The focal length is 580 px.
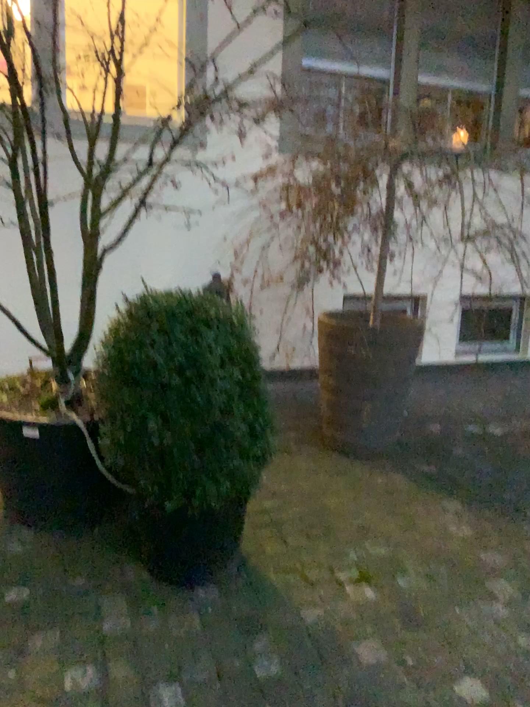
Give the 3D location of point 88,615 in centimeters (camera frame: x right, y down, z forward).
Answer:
(-57, 88, 191)

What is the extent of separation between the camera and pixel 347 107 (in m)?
2.44

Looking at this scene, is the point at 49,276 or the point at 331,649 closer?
the point at 331,649

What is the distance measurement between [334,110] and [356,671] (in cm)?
210

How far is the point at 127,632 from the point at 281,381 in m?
2.57

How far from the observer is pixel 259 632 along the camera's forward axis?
6.05ft

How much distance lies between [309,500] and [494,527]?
78cm

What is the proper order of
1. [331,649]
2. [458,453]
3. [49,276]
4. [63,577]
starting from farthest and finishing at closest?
[458,453] → [49,276] → [63,577] → [331,649]

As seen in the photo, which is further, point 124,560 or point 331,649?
point 124,560

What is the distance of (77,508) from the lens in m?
2.26

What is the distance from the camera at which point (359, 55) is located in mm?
4293

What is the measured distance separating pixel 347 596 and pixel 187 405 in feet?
3.10

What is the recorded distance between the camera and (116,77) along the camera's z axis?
2.08m

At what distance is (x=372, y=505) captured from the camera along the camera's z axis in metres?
2.60

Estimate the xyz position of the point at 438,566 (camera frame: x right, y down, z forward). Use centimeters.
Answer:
(64, 81, 216)

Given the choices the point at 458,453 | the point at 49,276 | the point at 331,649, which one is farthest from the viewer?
the point at 458,453

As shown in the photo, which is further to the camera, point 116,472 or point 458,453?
point 458,453

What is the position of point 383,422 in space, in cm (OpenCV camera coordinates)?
(64, 41, 315)

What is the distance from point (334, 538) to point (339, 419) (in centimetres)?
91

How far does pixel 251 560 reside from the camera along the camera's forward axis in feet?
7.02

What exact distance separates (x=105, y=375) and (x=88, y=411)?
42 cm

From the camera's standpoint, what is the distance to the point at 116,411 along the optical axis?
190cm

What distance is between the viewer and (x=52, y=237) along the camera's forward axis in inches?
147
